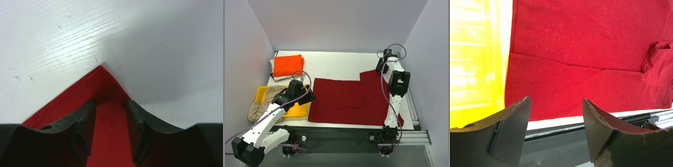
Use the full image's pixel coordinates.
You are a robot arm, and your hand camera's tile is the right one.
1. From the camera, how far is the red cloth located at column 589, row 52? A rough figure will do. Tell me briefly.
The depth is 31 cm.
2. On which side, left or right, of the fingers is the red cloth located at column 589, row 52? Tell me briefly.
Right, that's it.
